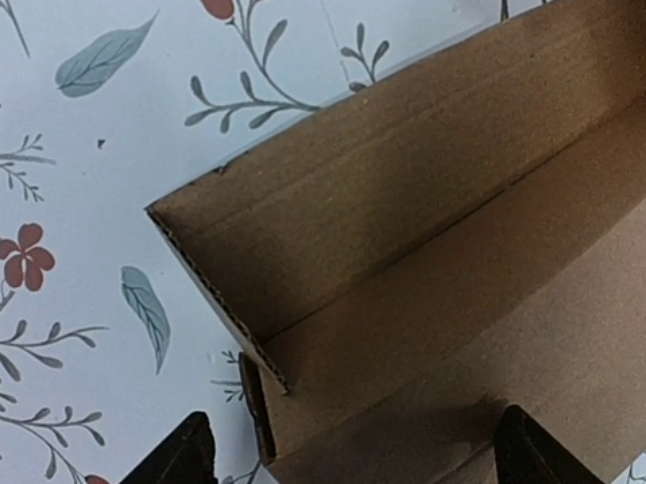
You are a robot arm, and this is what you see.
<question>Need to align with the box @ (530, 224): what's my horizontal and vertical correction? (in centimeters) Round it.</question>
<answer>5 centimetres right / 3 centimetres up.</answer>
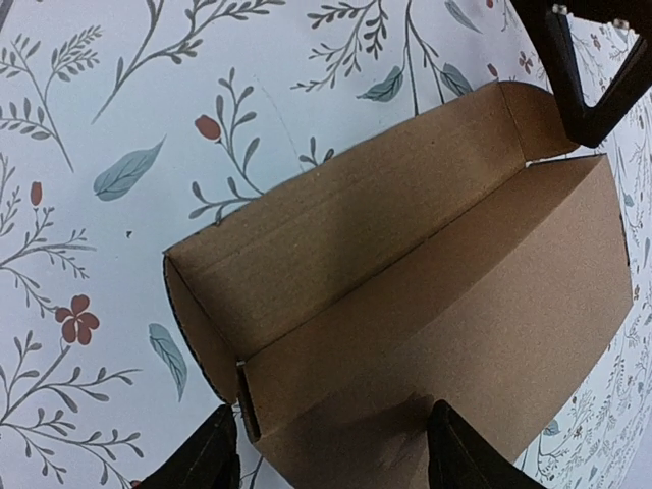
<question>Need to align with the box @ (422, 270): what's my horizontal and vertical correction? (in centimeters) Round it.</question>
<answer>3 centimetres right / 3 centimetres up.</answer>
